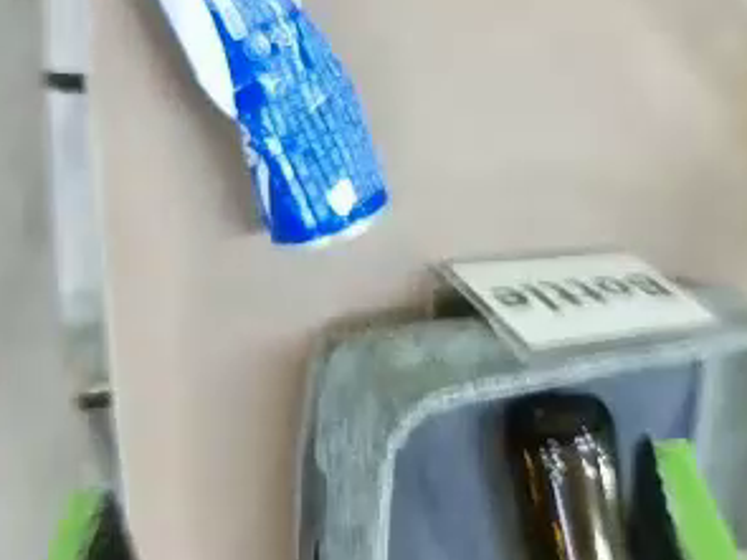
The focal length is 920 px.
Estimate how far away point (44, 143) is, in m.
1.172
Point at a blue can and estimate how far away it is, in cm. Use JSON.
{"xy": [269, 77], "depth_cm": 33.5}
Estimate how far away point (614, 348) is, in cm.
37.4
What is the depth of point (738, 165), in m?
0.500
